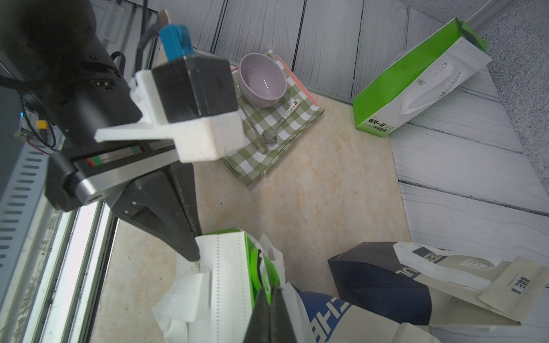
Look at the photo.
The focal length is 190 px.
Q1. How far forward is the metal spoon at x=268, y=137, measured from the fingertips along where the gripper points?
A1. 367 millimeters more.

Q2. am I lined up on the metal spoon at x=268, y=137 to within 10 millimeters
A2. No

